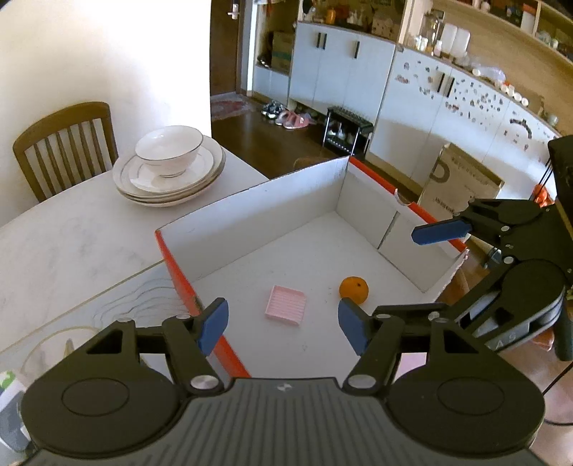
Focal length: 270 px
Input: Which object lies further away from the lens, the wooden chair or the white cardboard box?
Output: the wooden chair
Input: gripper aperture needed for the pink notepad?
Output: 4.4 cm
Input: Give an estimate of the distance between the white table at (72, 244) and the pink notepad at (287, 310).
Output: 35.9 cm
Input: Depth comparison between the pink notepad and the brown carton: which is farther?
Output: the brown carton
Input: Find the distance between the brown carton at (462, 186) and the white cardboard box at (251, 212).
Output: 150.9 cm
Input: What's the range from the camera to the white table?
Output: 33.8 cm
